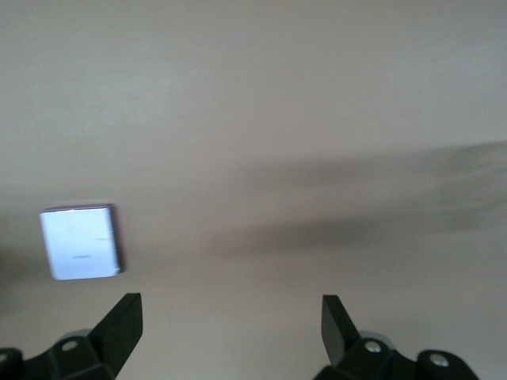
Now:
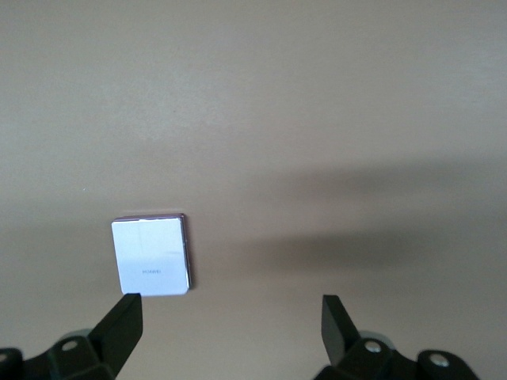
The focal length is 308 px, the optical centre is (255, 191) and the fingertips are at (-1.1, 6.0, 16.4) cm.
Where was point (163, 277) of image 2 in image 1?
[92, 261]
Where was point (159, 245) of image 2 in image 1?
[88, 233]
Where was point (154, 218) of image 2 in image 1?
[82, 208]
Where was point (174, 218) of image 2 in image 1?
[103, 208]
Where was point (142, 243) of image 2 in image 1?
[71, 231]
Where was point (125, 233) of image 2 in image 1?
[55, 223]
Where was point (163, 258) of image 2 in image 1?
[92, 244]
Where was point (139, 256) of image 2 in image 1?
[68, 243]
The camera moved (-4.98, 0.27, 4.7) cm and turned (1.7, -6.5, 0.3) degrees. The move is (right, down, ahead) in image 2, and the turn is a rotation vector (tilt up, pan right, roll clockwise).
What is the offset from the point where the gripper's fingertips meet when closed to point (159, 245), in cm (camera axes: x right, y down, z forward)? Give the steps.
Match in image 1: (88, 233)
Lens distortion: small
With the camera's turn undone = (88, 233) rotated by (-1.7, 6.5, -0.3) degrees = (130, 241)
Disparity in x = 130 - 159 = -29 px
Pixels from centre = 130 - 255 = -125 px
Depth = (focal length * move right - pixels from centre * move ahead) / disparity = (308 * (-4.98) - (-125) * 4.7) / (-29) = (-1533.84 - (-587.5)) / (-29) = -946.34 / (-29) = 32.6 cm
Right of the camera = (x - centre x) * depth / focal length = (159 - 255) * 32.6 / 308 = -10.2 cm
Down from the camera = (y - centre y) * depth / focal length = (245 - 191) * 32.6 / 308 = 5.7 cm
From the fingertips = (right, down, depth) - fingertips = (-10.2, 5.7, 32.6) - (-1.1, 6.0, 16.4) = (-9.1, -0.3, 16.2) cm
Would closing now pinch that exact spot? no
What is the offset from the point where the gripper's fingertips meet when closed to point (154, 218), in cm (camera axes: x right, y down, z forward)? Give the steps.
Match in image 1: (82, 208)
Lens distortion: small
With the camera's turn undone = (82, 208) rotated by (-1.7, 6.5, -0.3) degrees = (125, 217)
Disparity in x = 125 - 154 = -29 px
Pixels from centre = 125 - 255 = -130 px
Depth = (focal length * move right - pixels from centre * move ahead) / disparity = (308 * (-4.98) - (-130) * 4.7) / (-29) = (-1533.84 - (-611)) / (-29) = -922.84 / (-29) = 31.8 cm
Right of the camera = (x - centre x) * depth / focal length = (154 - 255) * 31.8 / 308 = -10.4 cm
Down from the camera = (y - centre y) * depth / focal length = (218 - 191) * 31.8 / 308 = 2.8 cm
From the fingertips = (right, down, depth) - fingertips = (-10.4, 2.8, 31.8) - (-1.1, 6.0, 16.4) = (-9.3, -3.2, 15.4) cm
Would closing now pinch that exact spot? no
